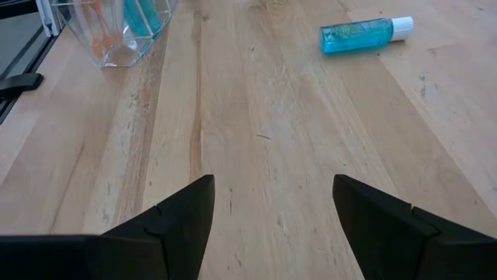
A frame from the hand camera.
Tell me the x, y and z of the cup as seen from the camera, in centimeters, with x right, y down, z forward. (-16.4, -12.9, 30.4)
